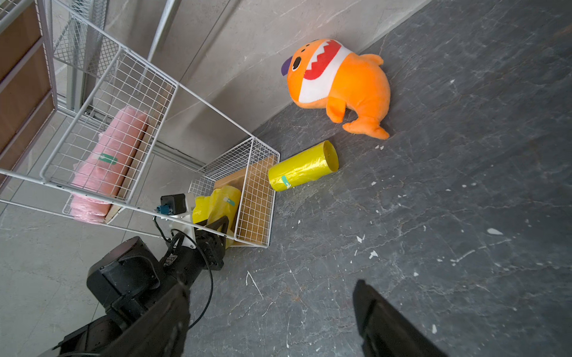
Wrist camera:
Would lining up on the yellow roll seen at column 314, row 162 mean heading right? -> yes
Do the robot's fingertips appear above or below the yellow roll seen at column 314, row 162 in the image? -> In the image, the robot's fingertips are below the yellow roll seen at column 314, row 162.
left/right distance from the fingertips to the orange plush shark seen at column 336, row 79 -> About 94 mm right, I think.
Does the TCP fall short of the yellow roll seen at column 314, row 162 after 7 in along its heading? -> yes
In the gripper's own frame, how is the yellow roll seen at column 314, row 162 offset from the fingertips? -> Move the gripper 60 mm right, 35 mm down and 238 mm forward.
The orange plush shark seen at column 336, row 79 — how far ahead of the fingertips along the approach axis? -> 286 mm from the fingertips.
